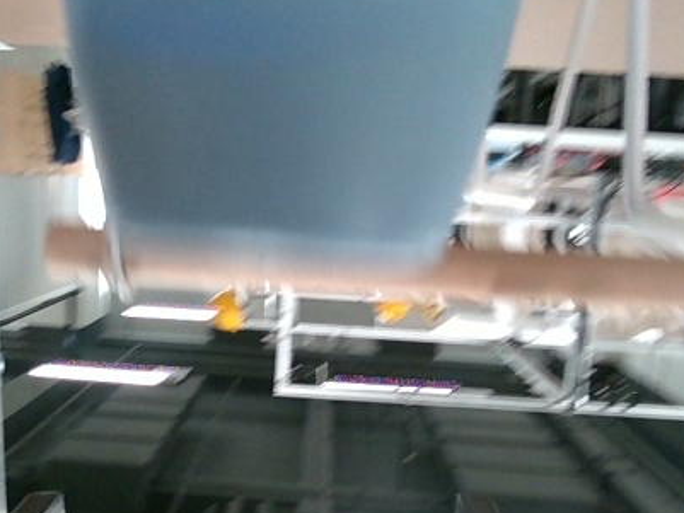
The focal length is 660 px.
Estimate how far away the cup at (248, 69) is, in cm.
14.5
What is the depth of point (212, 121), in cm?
14.3
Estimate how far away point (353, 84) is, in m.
0.139
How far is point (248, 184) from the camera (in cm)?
14.8
